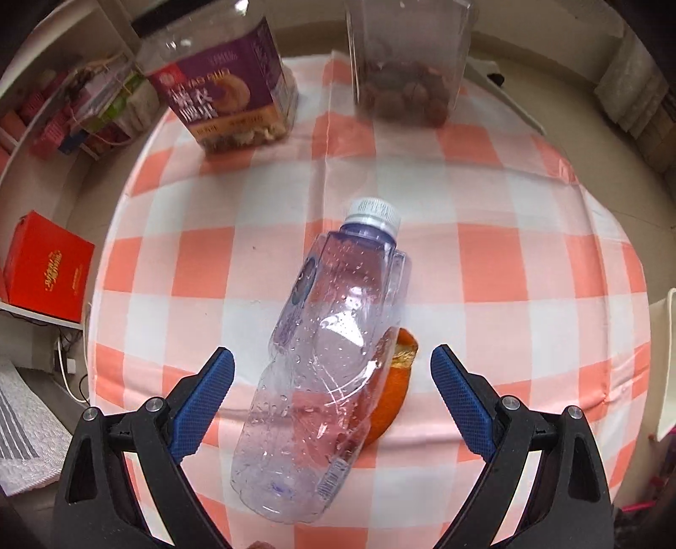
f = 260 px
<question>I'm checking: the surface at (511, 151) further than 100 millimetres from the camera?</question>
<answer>Yes</answer>
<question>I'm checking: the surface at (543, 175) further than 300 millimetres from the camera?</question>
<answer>No</answer>
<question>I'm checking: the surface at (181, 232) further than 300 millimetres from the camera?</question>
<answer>No</answer>
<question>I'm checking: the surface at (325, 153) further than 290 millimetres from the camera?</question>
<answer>No</answer>
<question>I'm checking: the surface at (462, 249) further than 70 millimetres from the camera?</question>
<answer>Yes</answer>
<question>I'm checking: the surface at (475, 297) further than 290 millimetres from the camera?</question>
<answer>No</answer>
